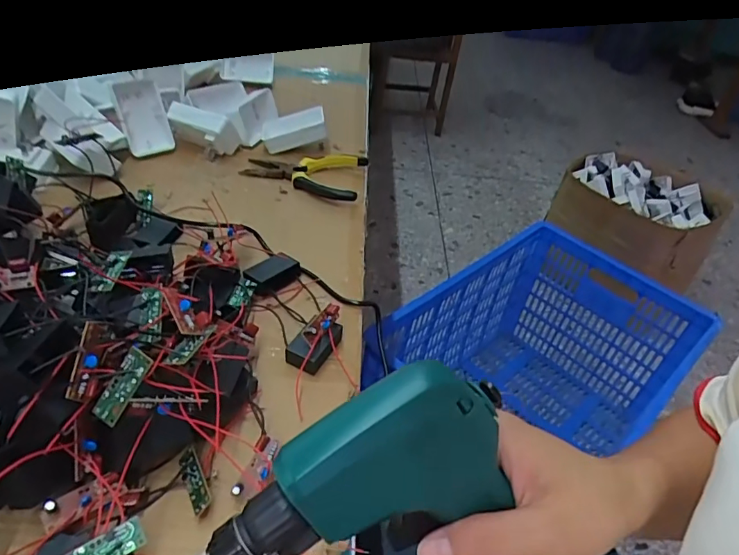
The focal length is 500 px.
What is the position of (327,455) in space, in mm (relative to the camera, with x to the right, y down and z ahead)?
(-16, 68, 191)

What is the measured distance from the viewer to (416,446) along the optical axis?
0.673ft

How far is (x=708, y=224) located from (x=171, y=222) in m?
1.56

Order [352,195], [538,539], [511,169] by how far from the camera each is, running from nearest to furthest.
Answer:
[538,539]
[352,195]
[511,169]

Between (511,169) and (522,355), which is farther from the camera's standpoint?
(511,169)

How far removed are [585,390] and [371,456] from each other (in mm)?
1324

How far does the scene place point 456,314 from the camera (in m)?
1.21

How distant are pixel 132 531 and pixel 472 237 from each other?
1.72 meters

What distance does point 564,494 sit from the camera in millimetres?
235

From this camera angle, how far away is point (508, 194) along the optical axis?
2.19m

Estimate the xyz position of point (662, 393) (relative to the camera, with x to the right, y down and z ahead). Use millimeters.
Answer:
(704, 278, 1195)

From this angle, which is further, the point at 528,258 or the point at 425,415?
the point at 528,258

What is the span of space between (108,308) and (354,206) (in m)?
0.31

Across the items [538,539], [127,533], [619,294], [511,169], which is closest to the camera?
[538,539]

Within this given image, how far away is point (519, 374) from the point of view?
4.623ft

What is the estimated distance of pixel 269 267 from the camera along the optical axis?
0.48 meters

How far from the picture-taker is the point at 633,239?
142.7 centimetres

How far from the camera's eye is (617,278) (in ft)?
3.96

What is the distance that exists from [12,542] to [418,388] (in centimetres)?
27.9

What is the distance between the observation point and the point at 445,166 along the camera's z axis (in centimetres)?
224.3

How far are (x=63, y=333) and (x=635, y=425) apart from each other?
137.7cm

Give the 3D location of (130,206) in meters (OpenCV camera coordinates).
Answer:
(-0.254, -0.075, 0.528)

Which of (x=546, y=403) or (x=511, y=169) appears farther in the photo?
(x=511, y=169)
